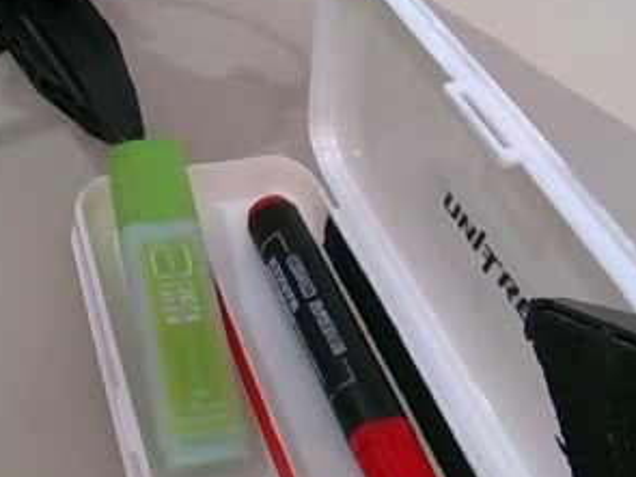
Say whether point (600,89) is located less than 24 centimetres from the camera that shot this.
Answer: no
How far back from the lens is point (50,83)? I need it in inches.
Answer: 11.0
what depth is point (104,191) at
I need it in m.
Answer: 0.307
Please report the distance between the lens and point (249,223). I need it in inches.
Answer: 11.6
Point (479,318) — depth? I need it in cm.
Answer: 24.8
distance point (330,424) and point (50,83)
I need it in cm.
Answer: 14.6
